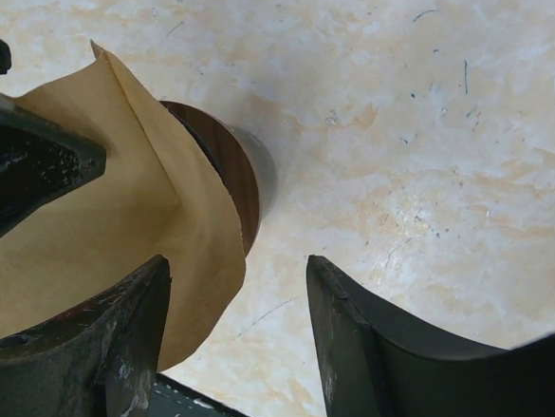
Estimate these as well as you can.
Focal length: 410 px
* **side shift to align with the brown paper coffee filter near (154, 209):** 3 cm left
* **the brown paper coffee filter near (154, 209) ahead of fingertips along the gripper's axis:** 2 cm
